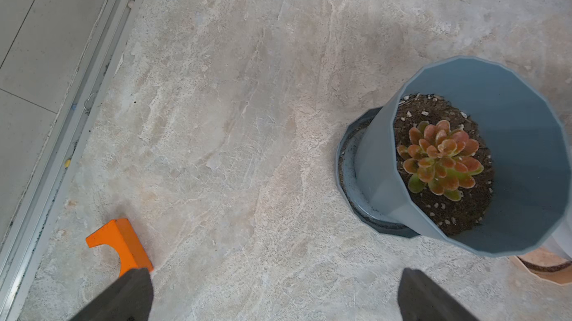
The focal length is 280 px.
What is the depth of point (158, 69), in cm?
33.6
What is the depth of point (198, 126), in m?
0.322
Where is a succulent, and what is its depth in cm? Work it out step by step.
Pixel: (440, 164)
Edges: (416, 192), (462, 130)
Span in pixels = √((462 - 416)² + (192 - 130)²) = 77 px
Actual span ≈ 6.4 cm
Distance from the camera = focal length × actual span / span in pixels = 280 × 6.4 / 77 = 23.3 cm
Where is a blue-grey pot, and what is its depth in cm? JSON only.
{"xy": [523, 134], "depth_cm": 23.4}
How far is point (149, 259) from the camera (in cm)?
28.4
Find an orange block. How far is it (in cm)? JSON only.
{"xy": [115, 234], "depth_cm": 26.0}
